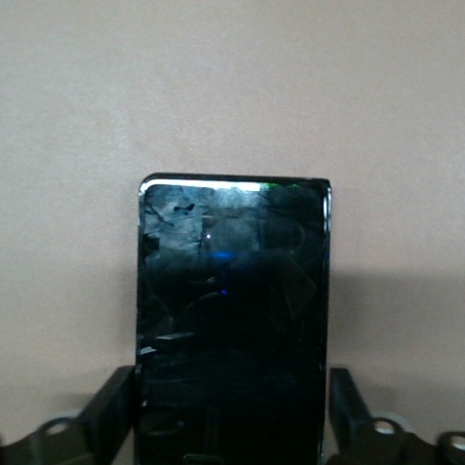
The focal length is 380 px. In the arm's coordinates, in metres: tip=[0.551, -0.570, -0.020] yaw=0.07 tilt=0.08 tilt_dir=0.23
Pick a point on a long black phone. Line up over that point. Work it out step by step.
Long black phone: at (231, 312)
Spot straight below the gripper: (232, 381)
Error right in the image: about 0.000 m
Error up in the image: about 0.039 m
Image right, in the arm's axes = (cos(yaw), sin(yaw)) = (cos(0.07), sin(0.07)) = (0.998, 0.070)
Image up, in the arm's axes = (-sin(yaw), cos(yaw)) = (-0.070, 0.998)
Move = error right * image right + error up * image up = 0.000 * (0.998, 0.070) + 0.039 * (-0.070, 0.998) = (-0.003, 0.039) m
Target = tip + move = (0.551, -0.570) + (-0.003, 0.039) = (0.548, -0.531) m
Distance to move = sqrt((-0.003)^2 + 0.039^2) = 0.039 m
Lined up to begin with (within 0.02 m)? 0.039 >= 0.02, so no
